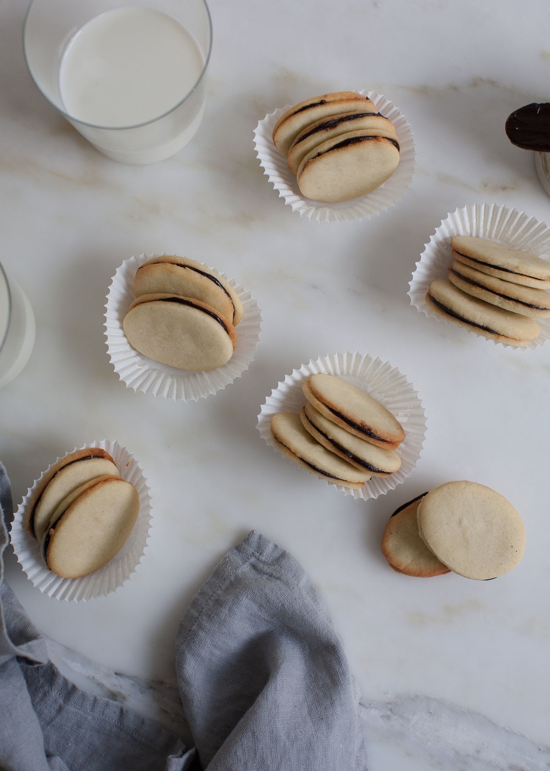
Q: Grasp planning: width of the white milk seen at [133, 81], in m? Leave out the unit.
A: 0.068
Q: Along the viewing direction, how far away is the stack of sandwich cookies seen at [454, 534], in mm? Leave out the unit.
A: 391
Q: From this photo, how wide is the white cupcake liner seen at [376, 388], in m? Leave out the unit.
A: 0.075
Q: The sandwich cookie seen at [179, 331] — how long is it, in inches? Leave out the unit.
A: 2.1
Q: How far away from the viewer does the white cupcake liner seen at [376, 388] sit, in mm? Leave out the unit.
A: 409
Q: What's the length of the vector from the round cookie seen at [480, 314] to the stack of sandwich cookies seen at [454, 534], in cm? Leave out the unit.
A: 10.5
